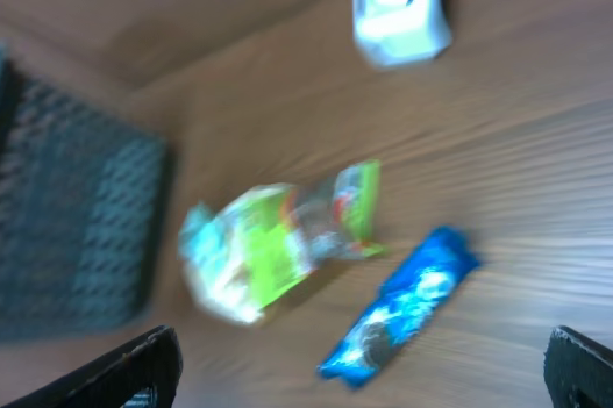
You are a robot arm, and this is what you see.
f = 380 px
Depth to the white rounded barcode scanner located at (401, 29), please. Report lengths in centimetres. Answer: Measured from the camera, the white rounded barcode scanner located at (401, 29) is 40.1 centimetres away.
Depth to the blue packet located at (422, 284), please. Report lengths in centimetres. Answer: Measured from the camera, the blue packet located at (422, 284) is 34.1 centimetres away.
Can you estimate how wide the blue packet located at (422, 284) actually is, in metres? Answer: For the blue packet located at (422, 284), the width is 0.050 metres.
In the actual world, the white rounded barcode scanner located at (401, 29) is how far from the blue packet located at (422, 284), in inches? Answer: The distance of the white rounded barcode scanner located at (401, 29) from the blue packet located at (422, 284) is about 10.5 inches.
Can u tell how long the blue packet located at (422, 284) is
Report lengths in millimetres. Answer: From one end to the other, the blue packet located at (422, 284) is roughly 182 millimetres.
